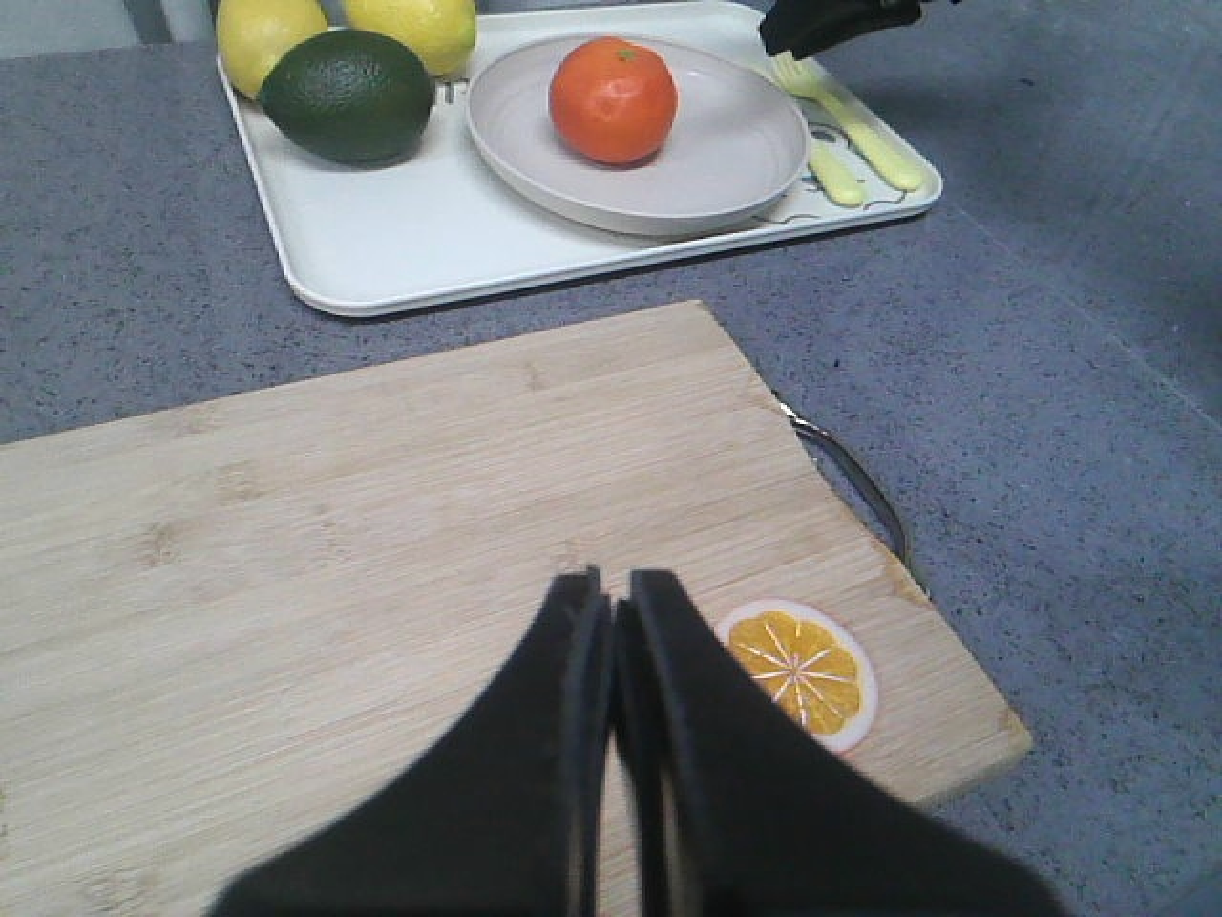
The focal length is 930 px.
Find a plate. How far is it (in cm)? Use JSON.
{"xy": [732, 153], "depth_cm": 57.0}
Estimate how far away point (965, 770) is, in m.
0.303
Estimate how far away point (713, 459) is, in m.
0.381
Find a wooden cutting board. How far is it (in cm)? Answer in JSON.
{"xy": [264, 587], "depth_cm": 31.7}
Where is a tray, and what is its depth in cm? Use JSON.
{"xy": [430, 230], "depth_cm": 48.1}
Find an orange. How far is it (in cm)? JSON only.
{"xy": [613, 96], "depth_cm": 49.9}
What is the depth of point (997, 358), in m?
0.471
